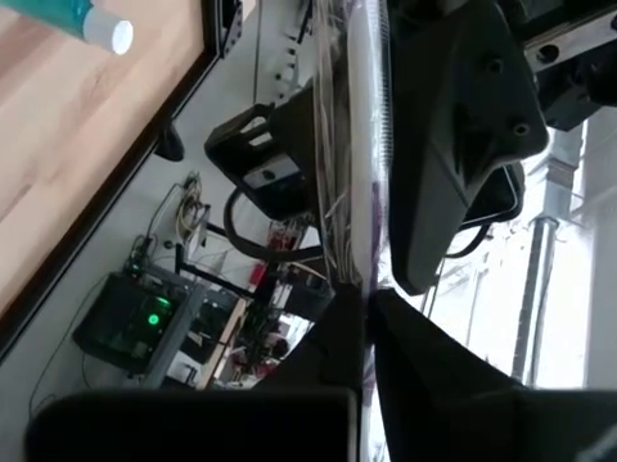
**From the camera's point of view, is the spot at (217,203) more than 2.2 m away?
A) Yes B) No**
A

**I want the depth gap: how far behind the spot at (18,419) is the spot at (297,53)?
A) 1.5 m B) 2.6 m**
B

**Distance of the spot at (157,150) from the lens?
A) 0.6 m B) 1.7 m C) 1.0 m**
A

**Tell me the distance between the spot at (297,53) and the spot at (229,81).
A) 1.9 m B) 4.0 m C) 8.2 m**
A

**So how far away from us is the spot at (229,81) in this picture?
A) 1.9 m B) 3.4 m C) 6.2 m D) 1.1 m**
B

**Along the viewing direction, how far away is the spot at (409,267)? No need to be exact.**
0.1 m

